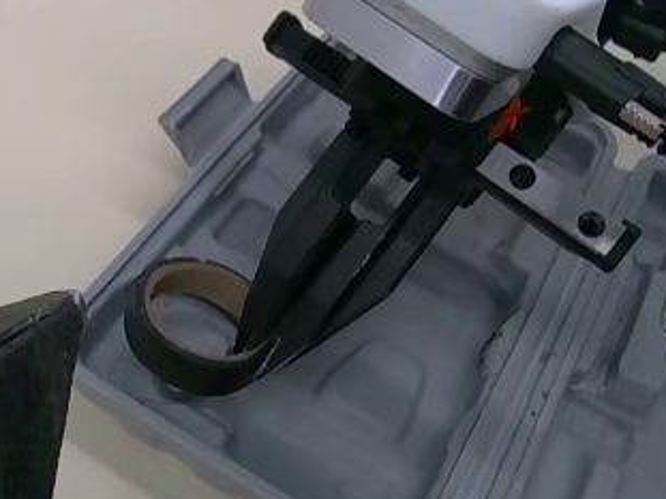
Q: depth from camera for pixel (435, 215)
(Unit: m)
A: 0.214m
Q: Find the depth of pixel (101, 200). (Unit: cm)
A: 28.4cm
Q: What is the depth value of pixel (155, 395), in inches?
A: 9.3in
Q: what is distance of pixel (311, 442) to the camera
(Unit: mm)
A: 242mm
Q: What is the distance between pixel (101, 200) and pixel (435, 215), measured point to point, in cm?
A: 12.6cm
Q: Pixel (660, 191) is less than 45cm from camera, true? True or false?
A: true
